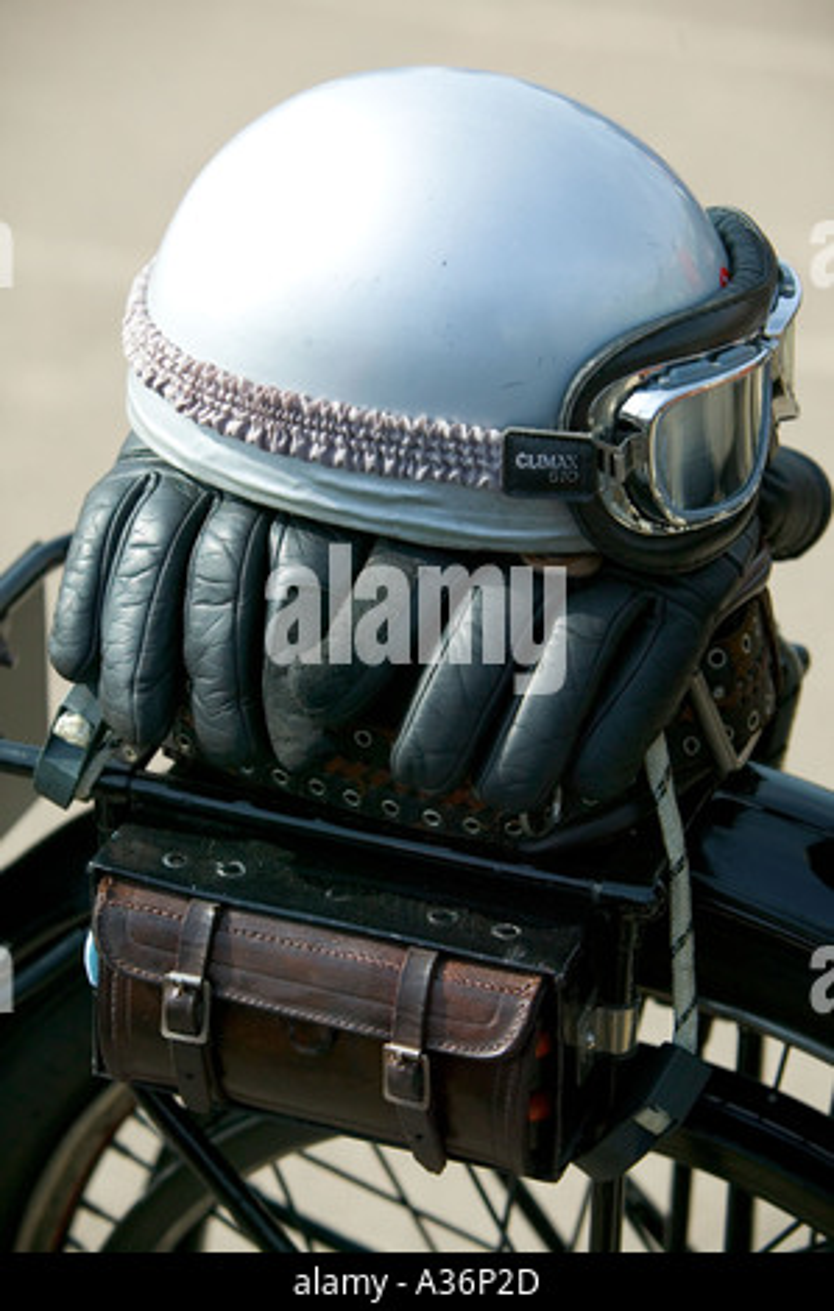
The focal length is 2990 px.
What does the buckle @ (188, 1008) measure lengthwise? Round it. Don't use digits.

Three centimetres.

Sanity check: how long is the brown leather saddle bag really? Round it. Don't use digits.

Twenty centimetres.

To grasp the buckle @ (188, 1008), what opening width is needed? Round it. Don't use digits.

Two centimetres.

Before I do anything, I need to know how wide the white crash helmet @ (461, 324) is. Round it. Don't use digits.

Twenty-six centimetres.

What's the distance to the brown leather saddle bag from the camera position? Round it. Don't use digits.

One hundred twenty-three centimetres.

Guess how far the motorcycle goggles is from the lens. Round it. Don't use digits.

One hundred nineteen centimetres.

